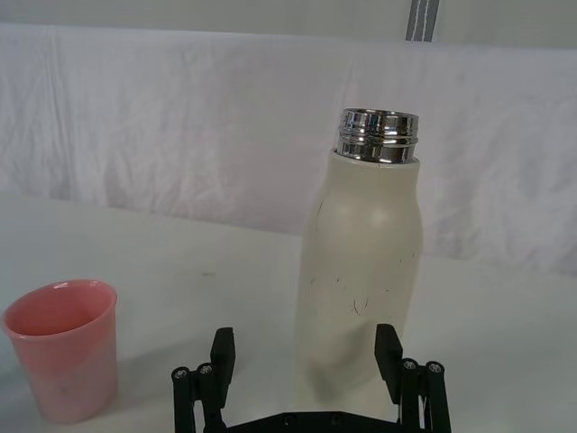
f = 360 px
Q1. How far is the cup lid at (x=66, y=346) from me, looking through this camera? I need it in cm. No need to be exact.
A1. Approx. 22 centimetres

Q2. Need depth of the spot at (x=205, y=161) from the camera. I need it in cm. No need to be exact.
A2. Approx. 65 centimetres

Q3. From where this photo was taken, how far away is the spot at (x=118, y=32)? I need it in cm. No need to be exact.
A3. Approx. 61 centimetres

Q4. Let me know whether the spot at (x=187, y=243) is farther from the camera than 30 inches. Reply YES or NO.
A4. NO

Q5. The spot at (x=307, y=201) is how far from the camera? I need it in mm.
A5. Approx. 626 millimetres

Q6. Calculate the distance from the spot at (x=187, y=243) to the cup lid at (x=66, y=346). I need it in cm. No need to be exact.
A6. Approx. 32 centimetres

